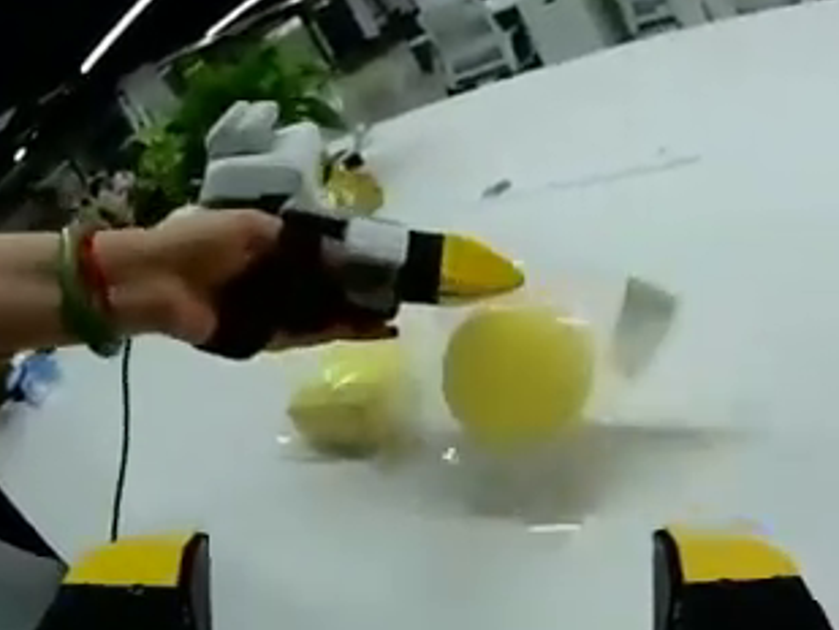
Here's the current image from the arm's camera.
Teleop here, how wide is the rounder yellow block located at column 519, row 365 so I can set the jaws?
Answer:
8.3 centimetres.
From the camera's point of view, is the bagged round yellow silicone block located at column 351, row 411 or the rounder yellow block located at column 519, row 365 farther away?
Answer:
The bagged round yellow silicone block.
